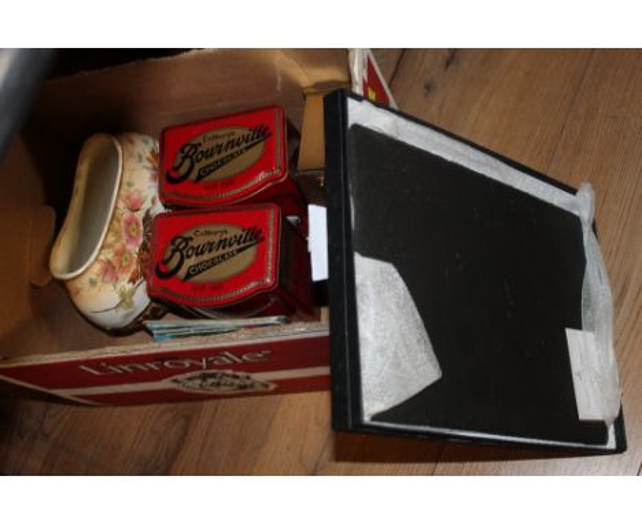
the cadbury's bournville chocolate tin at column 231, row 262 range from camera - 37.3 in
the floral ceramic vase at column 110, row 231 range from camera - 39.9 in
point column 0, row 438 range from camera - 45.1 in
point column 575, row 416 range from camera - 34.5 in
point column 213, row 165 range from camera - 39.6 in
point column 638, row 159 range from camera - 41.9 in
